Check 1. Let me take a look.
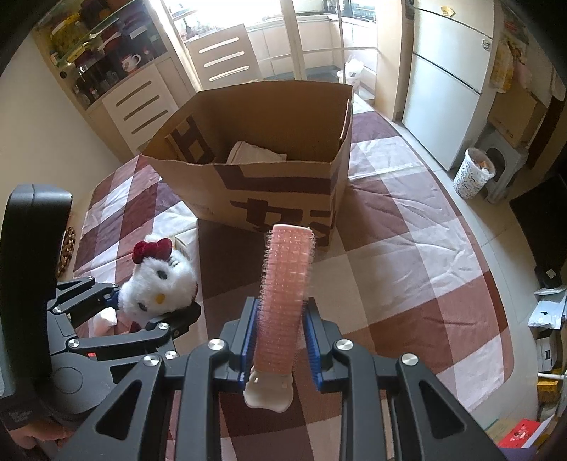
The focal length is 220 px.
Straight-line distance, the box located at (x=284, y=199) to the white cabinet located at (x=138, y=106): 119.9 cm.
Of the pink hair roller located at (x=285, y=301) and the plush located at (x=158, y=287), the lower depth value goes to the pink hair roller.
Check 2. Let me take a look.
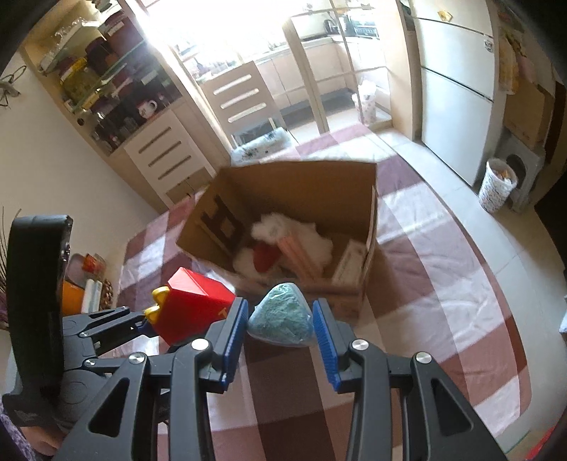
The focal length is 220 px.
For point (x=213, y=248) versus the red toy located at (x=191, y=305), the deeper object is point (x=213, y=248).
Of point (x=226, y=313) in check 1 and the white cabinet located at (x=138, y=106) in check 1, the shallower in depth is point (x=226, y=313) in check 1.
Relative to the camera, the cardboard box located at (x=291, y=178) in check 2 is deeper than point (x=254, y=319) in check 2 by 16.8 cm.
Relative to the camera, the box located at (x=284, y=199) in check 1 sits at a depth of 19.8 cm.
